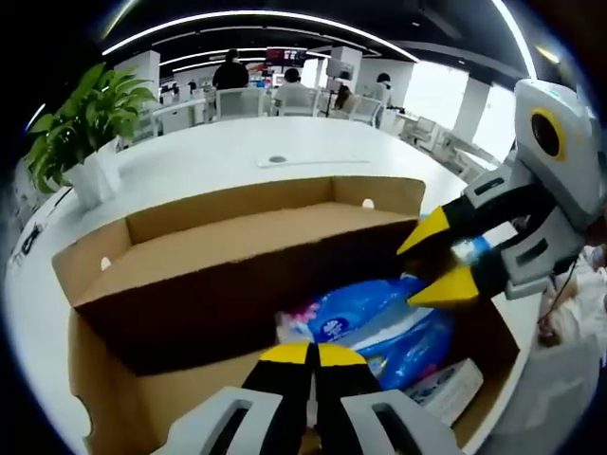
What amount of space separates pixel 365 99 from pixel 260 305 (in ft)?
10.001

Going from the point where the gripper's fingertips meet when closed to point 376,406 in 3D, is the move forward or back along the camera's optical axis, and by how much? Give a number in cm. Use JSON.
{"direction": "back", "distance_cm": 7.5}

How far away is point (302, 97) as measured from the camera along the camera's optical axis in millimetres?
1885

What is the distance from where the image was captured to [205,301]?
0.109 metres

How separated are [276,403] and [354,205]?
0.234 m

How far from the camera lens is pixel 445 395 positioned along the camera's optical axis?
0.265 ft

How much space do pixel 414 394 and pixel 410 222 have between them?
0.141m

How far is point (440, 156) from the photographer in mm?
3308

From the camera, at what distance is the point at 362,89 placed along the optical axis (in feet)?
13.532

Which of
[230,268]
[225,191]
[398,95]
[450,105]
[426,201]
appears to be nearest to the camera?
[230,268]

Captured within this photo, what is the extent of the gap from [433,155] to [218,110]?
161.70 inches

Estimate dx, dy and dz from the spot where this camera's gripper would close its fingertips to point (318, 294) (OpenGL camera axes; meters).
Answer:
(0.006, 0.014, -0.030)

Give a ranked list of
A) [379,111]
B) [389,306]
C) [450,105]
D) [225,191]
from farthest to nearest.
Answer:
[450,105], [379,111], [225,191], [389,306]

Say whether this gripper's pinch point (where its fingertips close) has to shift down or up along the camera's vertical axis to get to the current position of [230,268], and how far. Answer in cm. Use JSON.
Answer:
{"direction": "up", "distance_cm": 3.9}

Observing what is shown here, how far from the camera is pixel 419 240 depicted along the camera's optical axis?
0.127m

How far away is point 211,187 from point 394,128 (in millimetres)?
4373

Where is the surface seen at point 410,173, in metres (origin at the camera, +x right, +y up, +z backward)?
(0.270, 0.209, -0.490)

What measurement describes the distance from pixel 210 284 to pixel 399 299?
0.429 feet

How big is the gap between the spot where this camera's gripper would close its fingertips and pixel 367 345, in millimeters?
41

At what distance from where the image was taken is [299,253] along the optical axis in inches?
4.84

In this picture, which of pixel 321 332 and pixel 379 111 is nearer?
pixel 321 332

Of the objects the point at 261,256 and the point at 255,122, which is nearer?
the point at 261,256

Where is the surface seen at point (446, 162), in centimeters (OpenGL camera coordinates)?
(276.9, 180.2, -325.8)

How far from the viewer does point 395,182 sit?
0.191m

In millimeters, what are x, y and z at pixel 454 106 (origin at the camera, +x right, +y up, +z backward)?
(3016, 3046, -2670)

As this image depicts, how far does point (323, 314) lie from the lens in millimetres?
135

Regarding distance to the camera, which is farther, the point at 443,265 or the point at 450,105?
the point at 450,105
